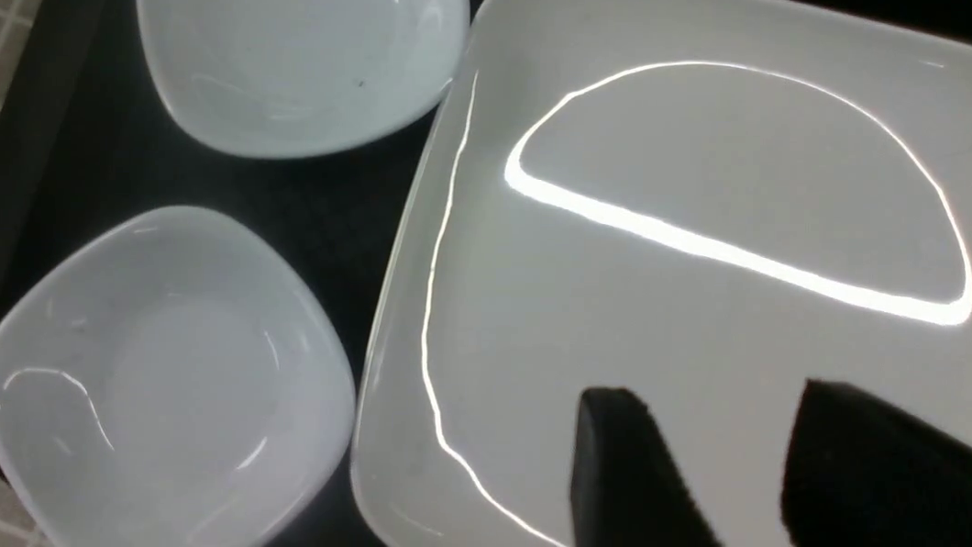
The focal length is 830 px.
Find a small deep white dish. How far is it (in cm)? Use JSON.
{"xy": [167, 380], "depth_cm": 31.8}
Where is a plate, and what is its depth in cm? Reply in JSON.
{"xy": [689, 231], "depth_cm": 31.8}
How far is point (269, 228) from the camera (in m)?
0.33
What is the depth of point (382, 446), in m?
0.31
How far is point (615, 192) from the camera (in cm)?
32.2
